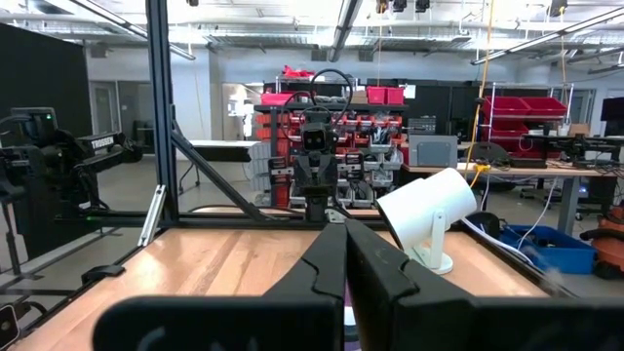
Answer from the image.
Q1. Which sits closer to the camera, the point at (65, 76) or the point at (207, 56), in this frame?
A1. The point at (65, 76)

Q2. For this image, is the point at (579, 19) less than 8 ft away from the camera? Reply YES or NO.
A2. NO

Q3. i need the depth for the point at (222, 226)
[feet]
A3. 2.5 ft

